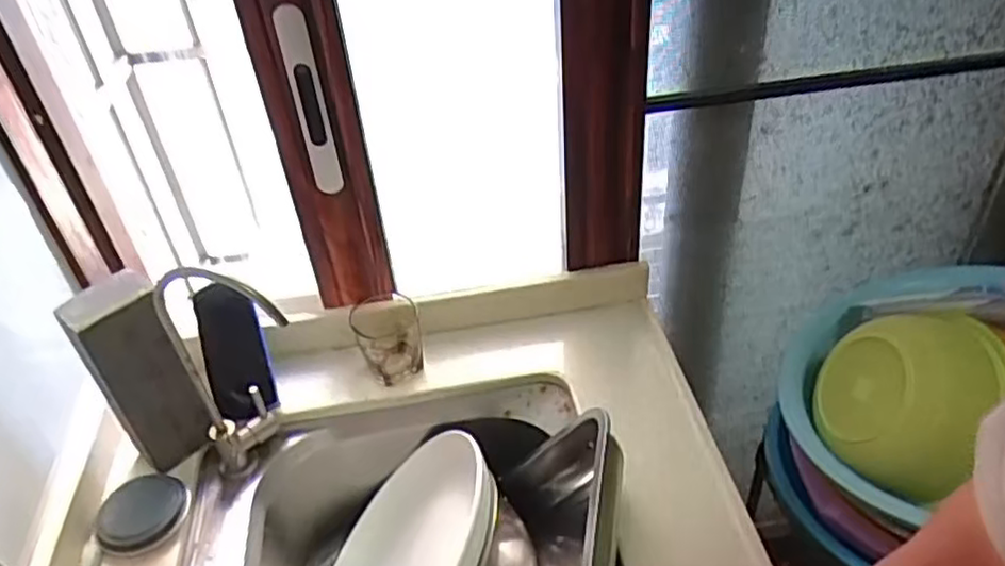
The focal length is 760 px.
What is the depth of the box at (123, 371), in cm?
72.0
